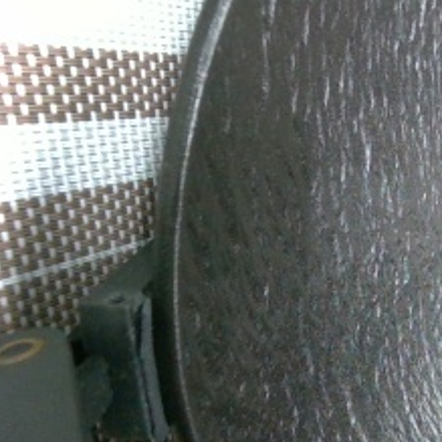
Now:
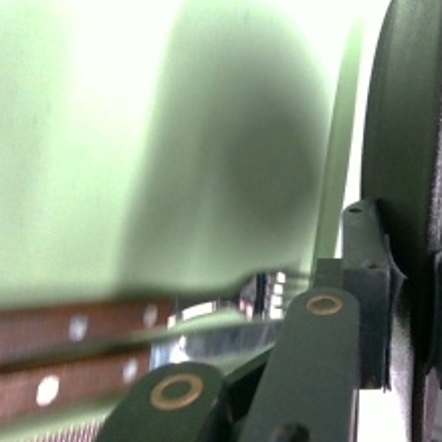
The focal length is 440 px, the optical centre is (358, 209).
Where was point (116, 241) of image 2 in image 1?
out of view
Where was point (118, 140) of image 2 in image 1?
out of view
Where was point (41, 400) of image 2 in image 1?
out of view
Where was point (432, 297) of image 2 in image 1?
on the gripper
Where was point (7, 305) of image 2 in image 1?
out of view
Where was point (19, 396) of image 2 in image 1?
out of view
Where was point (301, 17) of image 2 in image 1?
out of view
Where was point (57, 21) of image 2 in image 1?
out of view
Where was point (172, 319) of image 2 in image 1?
out of view
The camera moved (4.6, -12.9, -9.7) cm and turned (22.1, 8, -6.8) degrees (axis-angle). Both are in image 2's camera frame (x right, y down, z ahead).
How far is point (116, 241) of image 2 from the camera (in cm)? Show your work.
Match in image 1: out of view, so can't triangulate
Depth: about 15.8 cm
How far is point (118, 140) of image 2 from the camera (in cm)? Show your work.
Match in image 1: out of view, so can't triangulate
Depth: about 15.7 cm
